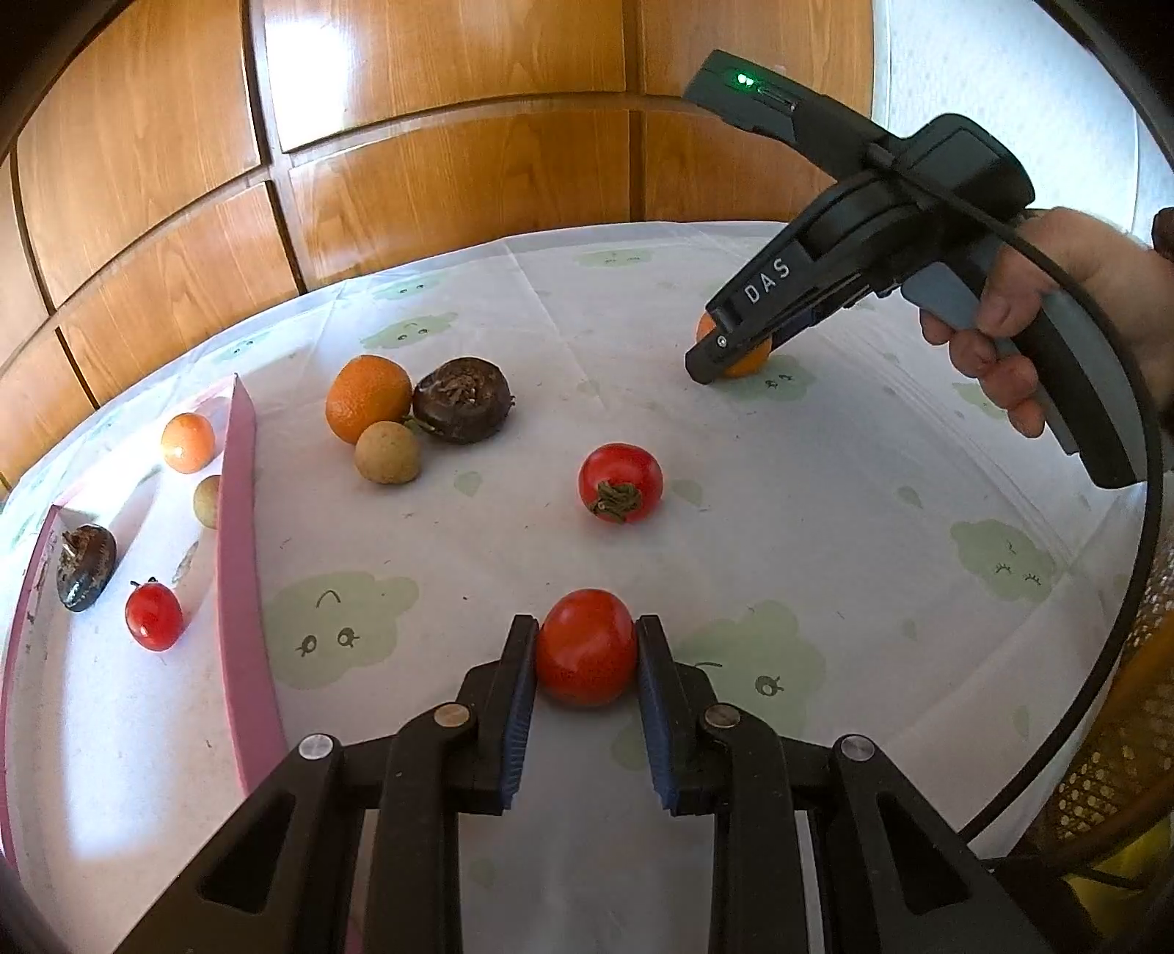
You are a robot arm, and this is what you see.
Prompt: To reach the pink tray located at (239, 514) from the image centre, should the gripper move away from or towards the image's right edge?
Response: Away from.

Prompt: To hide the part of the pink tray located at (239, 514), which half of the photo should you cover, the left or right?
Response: Left.

